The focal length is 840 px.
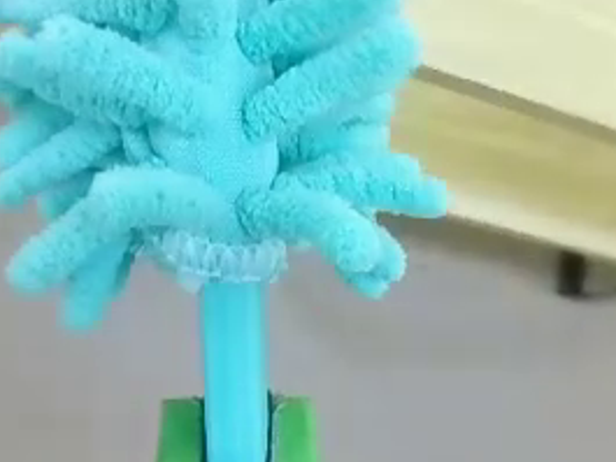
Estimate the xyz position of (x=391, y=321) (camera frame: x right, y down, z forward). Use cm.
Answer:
(6.4, 6.8, 63.2)

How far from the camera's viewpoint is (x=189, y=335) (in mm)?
589

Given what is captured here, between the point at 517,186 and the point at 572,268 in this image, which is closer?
the point at 517,186

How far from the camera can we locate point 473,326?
652mm

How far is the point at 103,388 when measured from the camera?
0.56 metres

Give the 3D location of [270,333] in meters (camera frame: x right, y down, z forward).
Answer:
(-0.026, 0.073, 0.603)

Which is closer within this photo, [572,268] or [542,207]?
[542,207]

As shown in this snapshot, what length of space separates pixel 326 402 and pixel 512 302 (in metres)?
0.17

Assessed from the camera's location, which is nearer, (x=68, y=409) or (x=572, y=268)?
(x=68, y=409)

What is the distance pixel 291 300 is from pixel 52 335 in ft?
0.57

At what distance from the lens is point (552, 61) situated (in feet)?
1.00

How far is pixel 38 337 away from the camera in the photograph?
0.56 metres

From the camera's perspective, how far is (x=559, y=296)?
680mm

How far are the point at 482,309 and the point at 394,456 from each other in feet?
0.44

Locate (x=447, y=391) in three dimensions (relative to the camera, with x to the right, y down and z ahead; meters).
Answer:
(0.109, 0.123, 0.639)

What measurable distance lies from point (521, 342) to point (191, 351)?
0.27m

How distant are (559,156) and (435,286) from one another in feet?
0.54

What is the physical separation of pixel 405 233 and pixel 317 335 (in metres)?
0.11

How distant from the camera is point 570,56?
307 mm

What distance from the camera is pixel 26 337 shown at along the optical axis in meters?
0.55

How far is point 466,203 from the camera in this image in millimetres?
498
